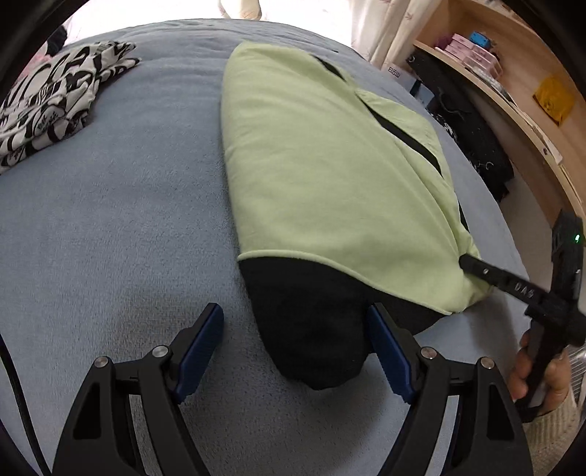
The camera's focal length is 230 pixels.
Input: Give the pixel coordinates of a light green garment.
Output: <329, 164>
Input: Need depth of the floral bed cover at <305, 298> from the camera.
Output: I can't spot any floral bed cover.
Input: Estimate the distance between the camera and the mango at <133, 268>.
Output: I don't see a mango.
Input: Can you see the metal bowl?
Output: no
Input: Locate a blue-grey bed cover with one point.
Output: <128, 201>
